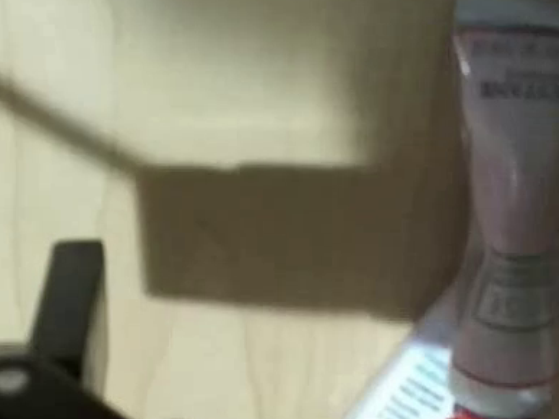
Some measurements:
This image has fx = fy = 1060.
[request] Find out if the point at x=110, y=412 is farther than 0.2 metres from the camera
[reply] No.
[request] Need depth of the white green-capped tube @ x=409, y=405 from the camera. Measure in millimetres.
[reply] 200
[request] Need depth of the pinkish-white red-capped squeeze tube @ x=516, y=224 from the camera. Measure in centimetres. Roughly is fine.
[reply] 17
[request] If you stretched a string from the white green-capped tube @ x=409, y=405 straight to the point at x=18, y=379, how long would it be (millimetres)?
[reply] 101
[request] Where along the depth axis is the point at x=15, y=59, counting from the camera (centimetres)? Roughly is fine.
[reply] 17
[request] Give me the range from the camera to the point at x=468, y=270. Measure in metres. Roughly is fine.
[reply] 0.19
